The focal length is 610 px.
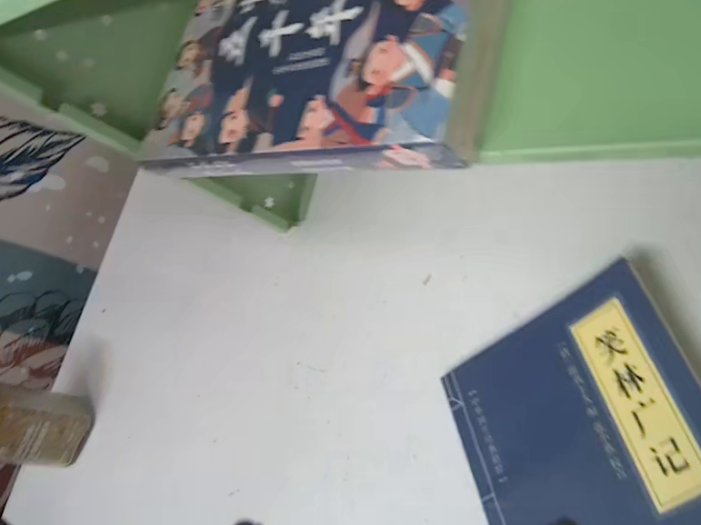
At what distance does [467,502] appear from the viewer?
35.7cm

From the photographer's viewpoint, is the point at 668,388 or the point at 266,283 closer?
the point at 668,388

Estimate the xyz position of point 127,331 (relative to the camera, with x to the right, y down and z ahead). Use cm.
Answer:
(-21.3, 6.0, 63.0)

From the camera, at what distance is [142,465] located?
1.810 ft

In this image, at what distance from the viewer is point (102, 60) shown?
15.39 inches

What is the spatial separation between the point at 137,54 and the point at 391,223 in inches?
8.03

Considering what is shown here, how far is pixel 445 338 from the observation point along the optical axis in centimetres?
39.6

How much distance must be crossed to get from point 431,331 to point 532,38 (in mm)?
198

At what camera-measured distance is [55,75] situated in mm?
371

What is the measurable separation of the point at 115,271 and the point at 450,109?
1.718 ft

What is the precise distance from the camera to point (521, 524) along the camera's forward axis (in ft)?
1.062

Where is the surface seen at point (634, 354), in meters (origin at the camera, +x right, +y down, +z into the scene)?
(0.143, 0.042, 0.302)

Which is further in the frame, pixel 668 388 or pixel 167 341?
pixel 167 341

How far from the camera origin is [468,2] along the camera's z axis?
25.5 cm

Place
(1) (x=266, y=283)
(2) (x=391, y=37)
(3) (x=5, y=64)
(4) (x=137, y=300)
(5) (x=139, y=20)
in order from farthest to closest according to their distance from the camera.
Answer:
1. (4) (x=137, y=300)
2. (1) (x=266, y=283)
3. (5) (x=139, y=20)
4. (3) (x=5, y=64)
5. (2) (x=391, y=37)

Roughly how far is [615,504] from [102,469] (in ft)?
1.500

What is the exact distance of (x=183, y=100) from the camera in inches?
15.19

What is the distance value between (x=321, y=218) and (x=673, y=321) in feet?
0.911

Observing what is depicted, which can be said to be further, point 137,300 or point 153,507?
point 137,300

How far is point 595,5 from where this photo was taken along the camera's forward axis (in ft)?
0.800

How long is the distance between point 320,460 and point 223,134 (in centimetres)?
21.7

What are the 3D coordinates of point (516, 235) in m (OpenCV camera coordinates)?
(0.108, -0.017, 0.384)

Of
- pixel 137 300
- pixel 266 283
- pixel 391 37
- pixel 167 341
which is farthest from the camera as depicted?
pixel 137 300
